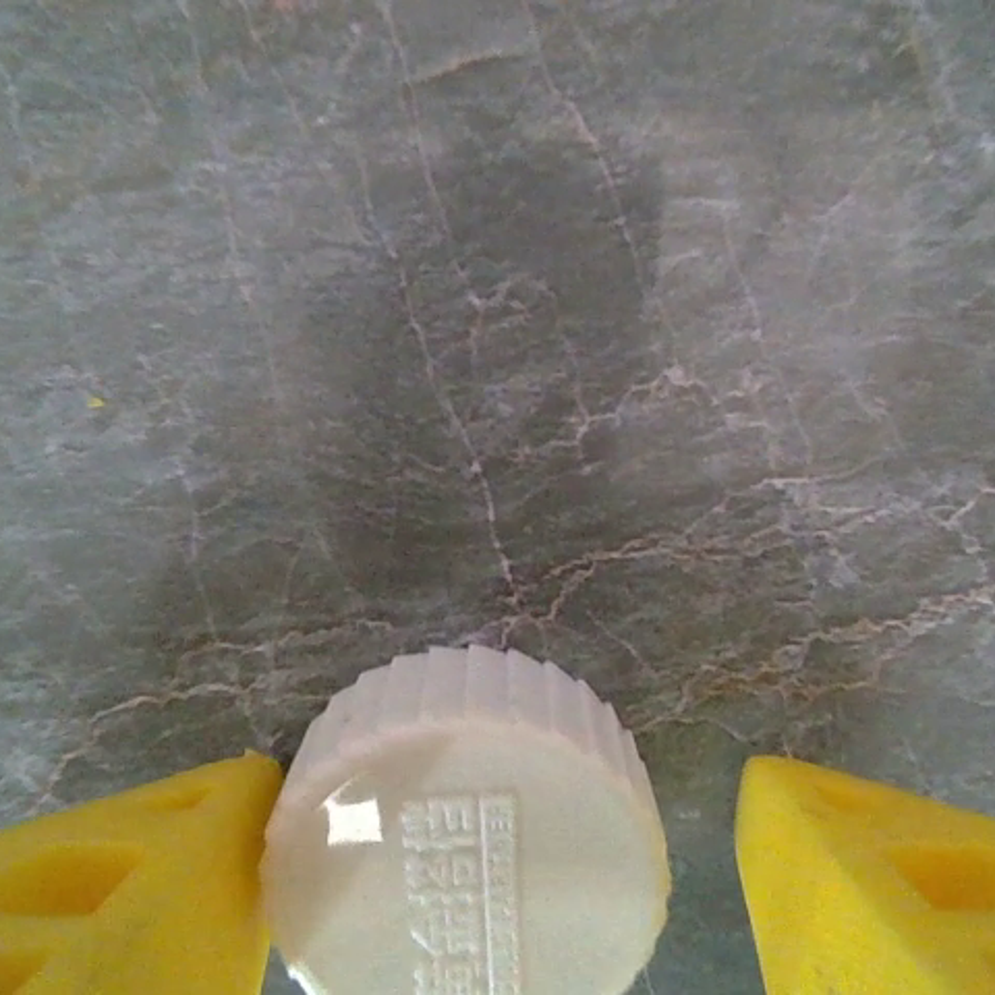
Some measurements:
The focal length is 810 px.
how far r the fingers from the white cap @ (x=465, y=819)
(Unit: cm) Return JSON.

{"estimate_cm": 1.7}

